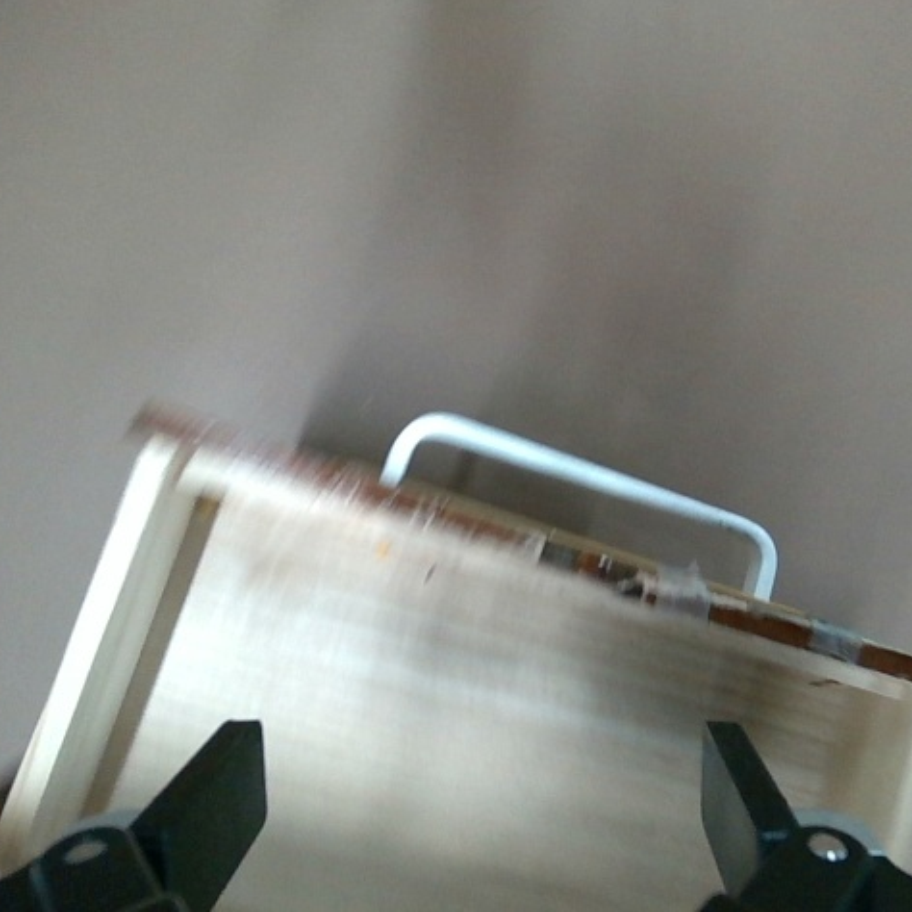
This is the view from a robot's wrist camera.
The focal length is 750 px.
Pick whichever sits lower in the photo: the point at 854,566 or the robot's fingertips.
The robot's fingertips
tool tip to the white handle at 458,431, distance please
Around 20.7 cm
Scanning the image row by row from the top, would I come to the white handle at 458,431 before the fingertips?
Yes
